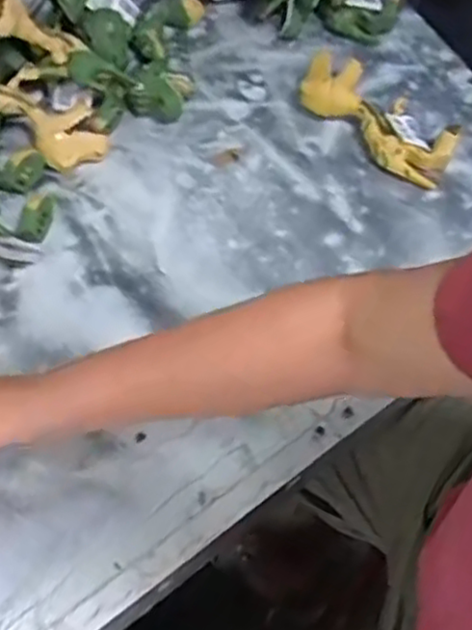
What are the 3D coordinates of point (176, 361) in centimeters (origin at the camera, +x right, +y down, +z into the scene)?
(-3.9, 3.1, 46.4)

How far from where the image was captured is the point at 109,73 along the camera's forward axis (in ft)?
2.609

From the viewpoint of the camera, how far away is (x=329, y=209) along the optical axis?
73.6cm

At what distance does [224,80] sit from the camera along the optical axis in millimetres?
868

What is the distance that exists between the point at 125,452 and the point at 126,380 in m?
0.180

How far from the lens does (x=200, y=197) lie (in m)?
0.764

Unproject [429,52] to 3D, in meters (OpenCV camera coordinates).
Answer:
(0.242, -0.329, 0.872)

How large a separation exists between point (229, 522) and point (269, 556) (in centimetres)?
47.3

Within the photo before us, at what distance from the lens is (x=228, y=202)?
0.762 meters

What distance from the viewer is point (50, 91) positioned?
2.712 ft

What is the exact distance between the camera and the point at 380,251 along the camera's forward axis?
0.705 metres

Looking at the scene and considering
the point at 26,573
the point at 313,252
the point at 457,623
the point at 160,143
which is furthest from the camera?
the point at 160,143

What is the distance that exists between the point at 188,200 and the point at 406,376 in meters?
0.404

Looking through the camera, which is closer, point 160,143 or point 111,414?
point 111,414

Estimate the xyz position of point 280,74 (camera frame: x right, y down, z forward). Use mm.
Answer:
(55, -292, 856)

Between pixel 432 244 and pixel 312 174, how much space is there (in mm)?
153

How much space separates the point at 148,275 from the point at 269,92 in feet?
0.948

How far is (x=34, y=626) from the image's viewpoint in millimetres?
560

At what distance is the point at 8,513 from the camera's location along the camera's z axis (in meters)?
0.602

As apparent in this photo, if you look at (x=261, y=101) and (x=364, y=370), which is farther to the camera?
(x=261, y=101)

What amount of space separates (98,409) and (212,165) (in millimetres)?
394

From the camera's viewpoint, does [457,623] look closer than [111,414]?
Yes

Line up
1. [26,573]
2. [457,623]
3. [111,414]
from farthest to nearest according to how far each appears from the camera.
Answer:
[26,573], [111,414], [457,623]
